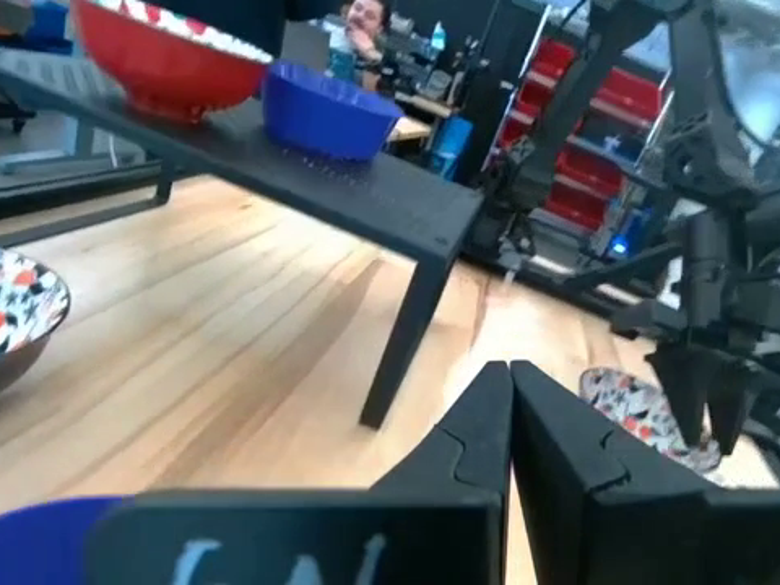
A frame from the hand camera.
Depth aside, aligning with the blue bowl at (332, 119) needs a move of 111 mm to the left and 47 mm up.
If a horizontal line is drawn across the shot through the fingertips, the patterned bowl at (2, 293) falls above it.
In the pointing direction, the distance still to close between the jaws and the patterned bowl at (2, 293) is 167 mm.
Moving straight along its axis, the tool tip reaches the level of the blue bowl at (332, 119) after 321 mm.
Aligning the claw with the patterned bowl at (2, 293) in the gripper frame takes 259 mm to the left and 37 mm down.
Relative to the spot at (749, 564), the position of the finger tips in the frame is higher.
